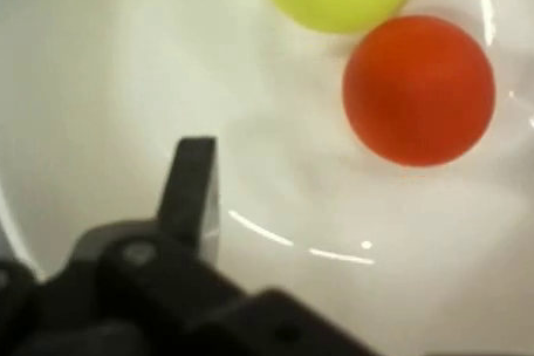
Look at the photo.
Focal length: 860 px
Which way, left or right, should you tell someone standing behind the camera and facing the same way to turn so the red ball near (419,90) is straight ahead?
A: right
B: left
A

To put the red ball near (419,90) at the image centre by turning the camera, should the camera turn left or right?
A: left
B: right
B

